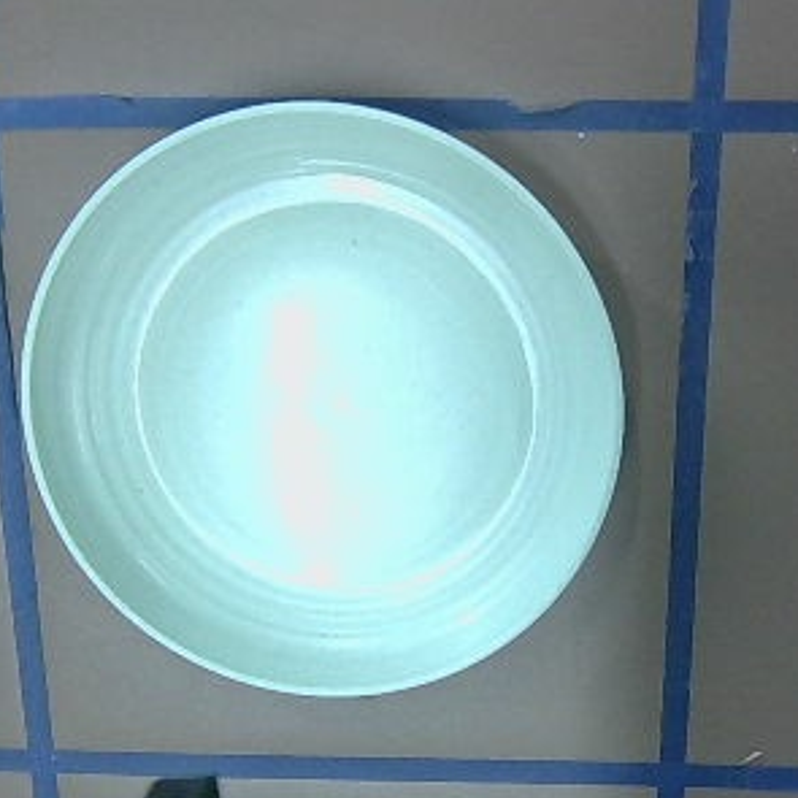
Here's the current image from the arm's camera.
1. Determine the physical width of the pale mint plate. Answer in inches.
8 in or so.
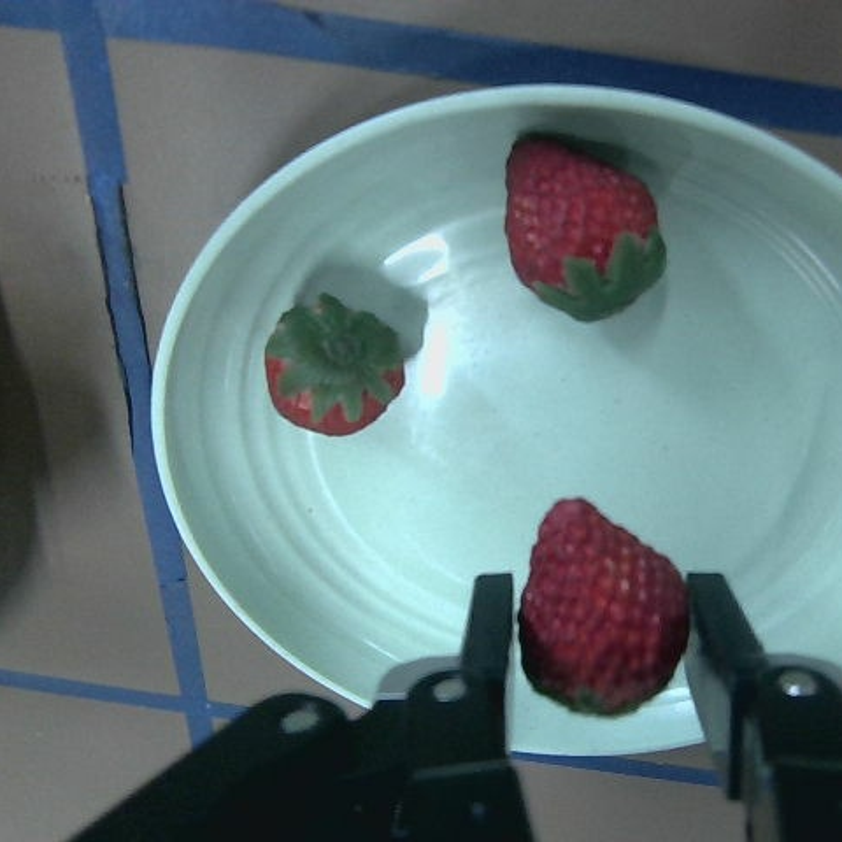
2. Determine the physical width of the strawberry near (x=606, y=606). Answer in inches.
1 in or so.
